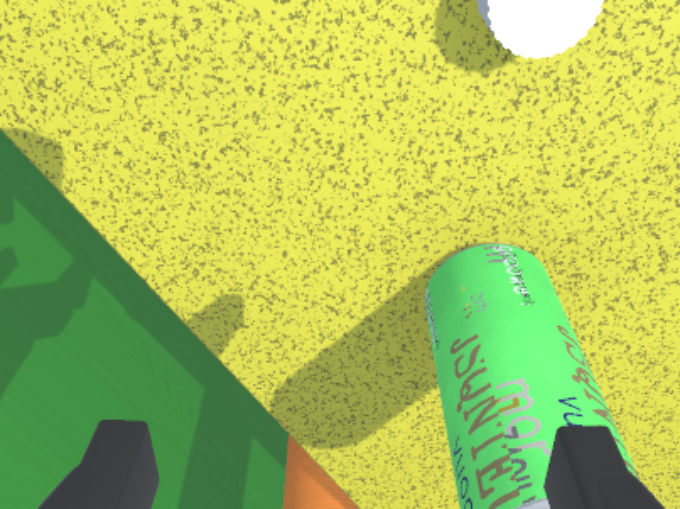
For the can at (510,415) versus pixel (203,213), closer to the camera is the can at (510,415).
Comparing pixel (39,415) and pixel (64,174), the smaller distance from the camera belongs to pixel (64,174).
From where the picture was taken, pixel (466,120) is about 255 millimetres away.
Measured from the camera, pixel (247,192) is 271 millimetres away.
